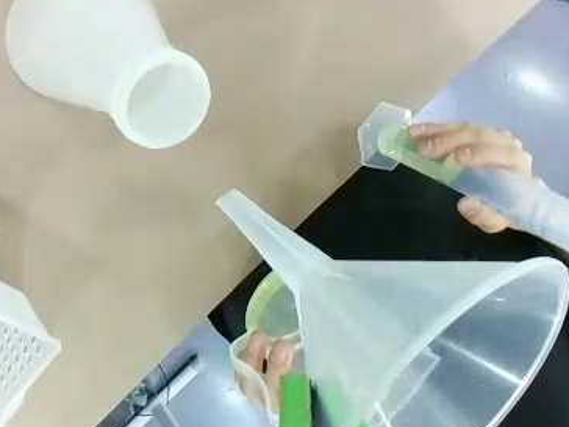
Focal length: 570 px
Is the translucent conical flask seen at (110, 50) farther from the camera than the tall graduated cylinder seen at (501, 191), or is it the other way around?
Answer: the tall graduated cylinder
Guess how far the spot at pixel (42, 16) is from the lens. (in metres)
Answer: 0.313 m
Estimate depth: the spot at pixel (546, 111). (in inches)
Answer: 104.2 in
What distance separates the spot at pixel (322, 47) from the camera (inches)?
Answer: 20.1 in
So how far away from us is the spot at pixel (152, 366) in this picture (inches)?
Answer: 23.8 in
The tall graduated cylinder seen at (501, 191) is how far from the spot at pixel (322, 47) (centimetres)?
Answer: 20.7 cm
